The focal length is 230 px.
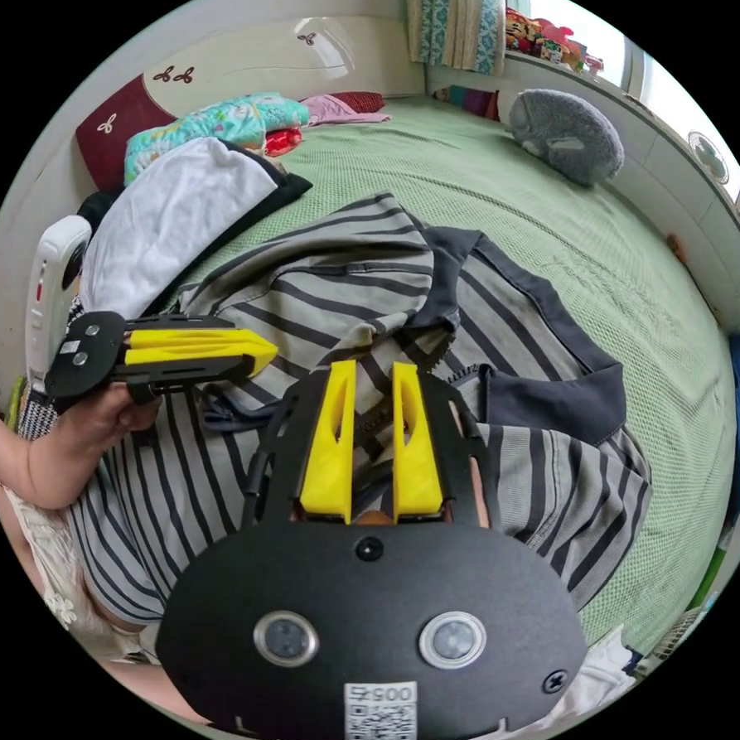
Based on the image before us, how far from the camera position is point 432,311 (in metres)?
0.191

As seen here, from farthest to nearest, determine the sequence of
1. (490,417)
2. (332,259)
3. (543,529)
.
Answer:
(332,259) > (490,417) > (543,529)

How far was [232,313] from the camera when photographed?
224mm

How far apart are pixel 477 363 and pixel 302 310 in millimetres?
167

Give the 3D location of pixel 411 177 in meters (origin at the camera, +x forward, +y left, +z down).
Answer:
(0.323, -0.070, -0.338)

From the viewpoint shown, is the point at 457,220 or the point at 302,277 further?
the point at 457,220

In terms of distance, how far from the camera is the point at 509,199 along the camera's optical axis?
30.8 cm

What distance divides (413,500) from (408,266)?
0.697 ft

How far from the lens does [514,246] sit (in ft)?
0.811

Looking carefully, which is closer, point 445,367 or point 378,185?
point 445,367

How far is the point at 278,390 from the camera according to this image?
196 millimetres

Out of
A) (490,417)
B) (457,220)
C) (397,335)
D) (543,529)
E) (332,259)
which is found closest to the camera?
(543,529)

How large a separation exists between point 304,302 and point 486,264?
19.5 centimetres

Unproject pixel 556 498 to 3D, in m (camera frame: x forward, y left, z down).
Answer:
(0.113, -0.128, 0.088)

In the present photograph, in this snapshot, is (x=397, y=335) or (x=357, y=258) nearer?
(x=397, y=335)

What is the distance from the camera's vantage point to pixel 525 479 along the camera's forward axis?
126 millimetres

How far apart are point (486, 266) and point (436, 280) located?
6.9 cm

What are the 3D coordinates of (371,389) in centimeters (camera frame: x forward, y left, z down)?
(17.4, -0.1, 1.5)

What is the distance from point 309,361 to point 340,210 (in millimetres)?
209

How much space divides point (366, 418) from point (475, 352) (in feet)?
0.370

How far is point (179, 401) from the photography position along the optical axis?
0.210 m

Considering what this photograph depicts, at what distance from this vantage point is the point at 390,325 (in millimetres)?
177

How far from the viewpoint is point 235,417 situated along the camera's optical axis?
0.623 ft
